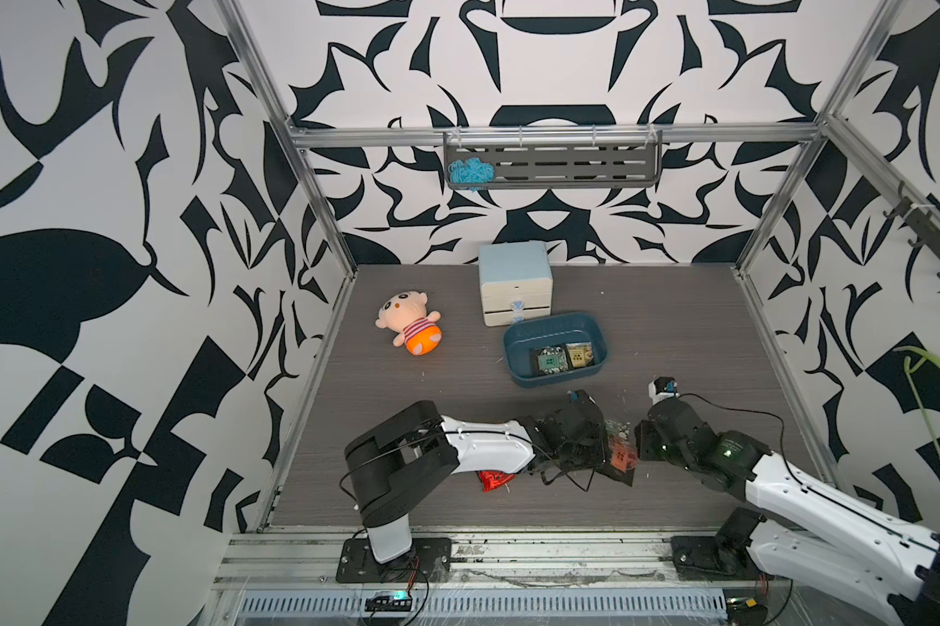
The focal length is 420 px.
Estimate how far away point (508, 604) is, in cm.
71.5
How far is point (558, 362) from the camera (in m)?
1.01
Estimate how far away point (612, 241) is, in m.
1.21
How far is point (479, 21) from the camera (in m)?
0.78
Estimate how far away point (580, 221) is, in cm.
115.4
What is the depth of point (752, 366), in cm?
103.1
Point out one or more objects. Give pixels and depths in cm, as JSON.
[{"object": "lower red tea bag", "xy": [490, 479], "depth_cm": 82.6}, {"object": "black hook rail", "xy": [935, 232], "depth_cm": 65.2}, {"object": "blue scrunchie bundle", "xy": [474, 169], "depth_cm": 92.5}, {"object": "white cable duct", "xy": [269, 604], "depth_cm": 71.4}, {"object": "green hose", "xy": [904, 352], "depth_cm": 73.5}, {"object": "teal plastic storage box", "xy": [563, 345], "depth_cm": 104.2}]
